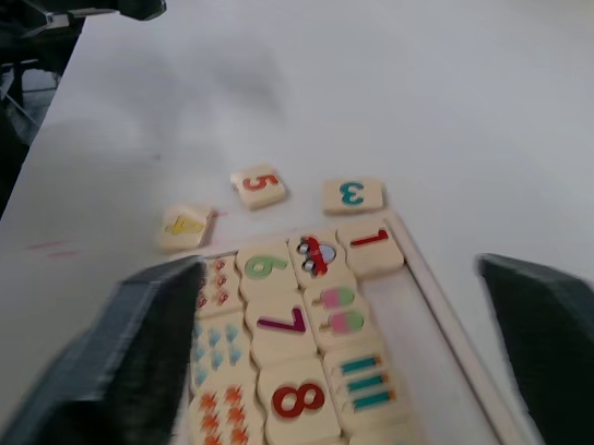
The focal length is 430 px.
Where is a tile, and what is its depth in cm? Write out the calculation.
Pixel: (294, 394)
Edge pixels: (266, 412), (329, 396)
Span in pixels = sqrt((329 - 266)^2 + (412 - 396)^2) = 65 px
Actual span ≈ 2.5 cm
Distance = focal length * actual span / span in pixels = 430 * 2.5 / 65 = 16.5 cm
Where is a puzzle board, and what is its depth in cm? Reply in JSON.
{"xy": [367, 403], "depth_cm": 16.6}
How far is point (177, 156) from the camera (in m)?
0.303
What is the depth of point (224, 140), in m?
0.312
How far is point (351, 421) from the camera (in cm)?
16.1
